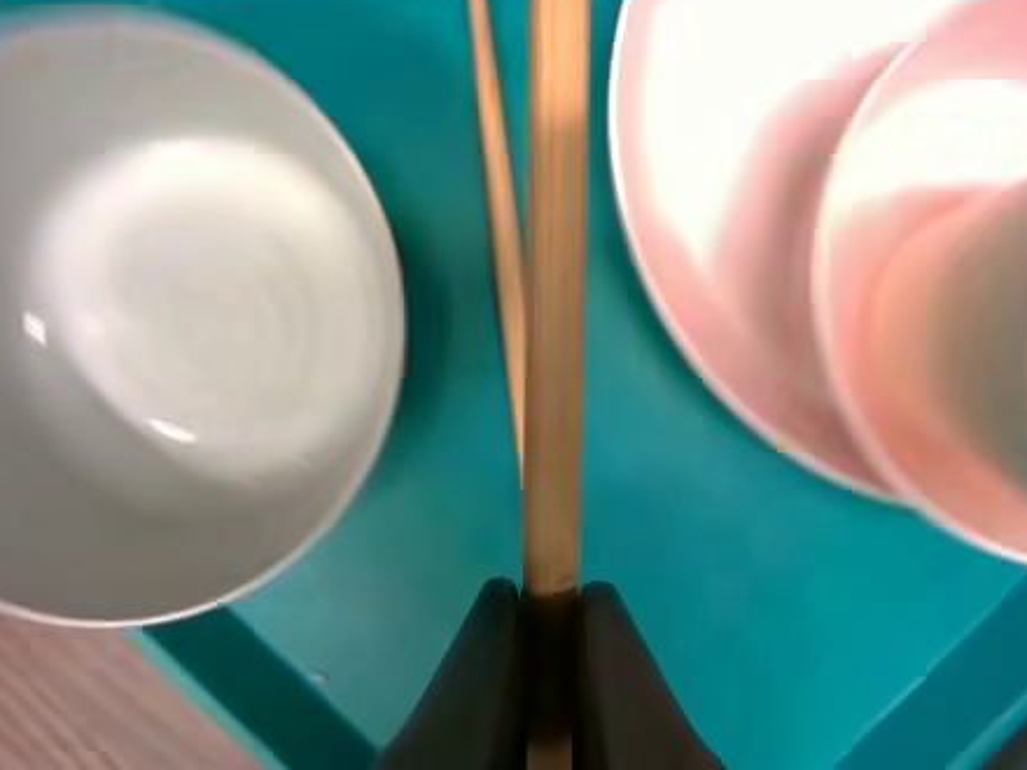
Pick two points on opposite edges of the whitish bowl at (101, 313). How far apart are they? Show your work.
Actual span ≈ 12.0 cm
Opposite edges: (105, 8), (105, 624)
Apparent span = 624 - 8 = 616 px
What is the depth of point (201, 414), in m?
0.19
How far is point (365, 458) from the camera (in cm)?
14.9
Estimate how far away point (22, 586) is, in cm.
14.9
